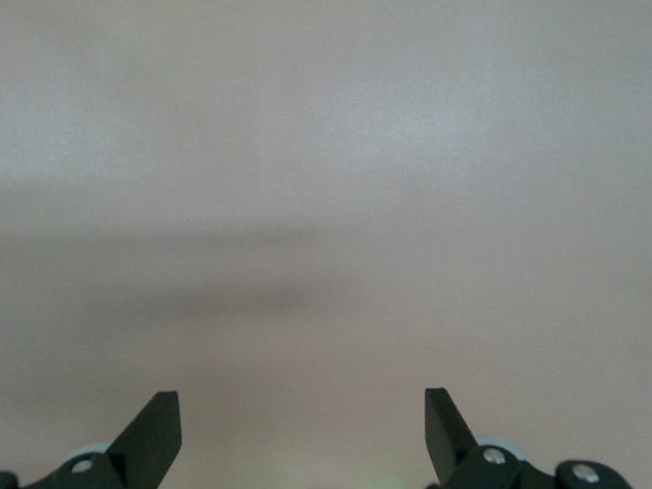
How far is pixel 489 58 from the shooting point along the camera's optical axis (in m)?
0.579

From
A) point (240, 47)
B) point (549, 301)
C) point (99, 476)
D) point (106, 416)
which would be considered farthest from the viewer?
point (106, 416)

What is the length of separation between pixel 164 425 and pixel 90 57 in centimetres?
63.8

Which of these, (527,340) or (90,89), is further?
(527,340)

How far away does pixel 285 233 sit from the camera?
0.636 m

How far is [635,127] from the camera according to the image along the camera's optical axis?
585mm

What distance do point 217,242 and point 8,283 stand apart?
348 millimetres

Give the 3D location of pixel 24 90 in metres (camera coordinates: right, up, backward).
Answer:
(-0.445, 0.226, -0.613)

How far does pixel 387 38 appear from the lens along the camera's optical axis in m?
0.581

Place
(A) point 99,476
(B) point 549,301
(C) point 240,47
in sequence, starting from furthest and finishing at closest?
(B) point 549,301
(C) point 240,47
(A) point 99,476

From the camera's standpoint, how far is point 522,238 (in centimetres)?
62.1

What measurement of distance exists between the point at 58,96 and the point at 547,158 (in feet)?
2.376

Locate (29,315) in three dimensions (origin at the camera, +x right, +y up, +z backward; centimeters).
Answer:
(-48.0, -11.5, -67.5)

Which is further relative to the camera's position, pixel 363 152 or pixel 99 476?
pixel 363 152

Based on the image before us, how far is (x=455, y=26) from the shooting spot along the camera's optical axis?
57.4 centimetres

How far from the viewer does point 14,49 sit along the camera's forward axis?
604mm

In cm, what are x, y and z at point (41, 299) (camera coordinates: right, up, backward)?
(-45.7, -8.8, -66.9)

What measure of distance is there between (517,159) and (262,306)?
444mm

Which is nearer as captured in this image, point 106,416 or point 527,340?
point 527,340

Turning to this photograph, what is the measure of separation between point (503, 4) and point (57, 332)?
2.756 ft

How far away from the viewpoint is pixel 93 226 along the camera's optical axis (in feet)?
2.117

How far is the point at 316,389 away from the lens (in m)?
0.678

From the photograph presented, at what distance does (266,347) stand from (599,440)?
0.569 m
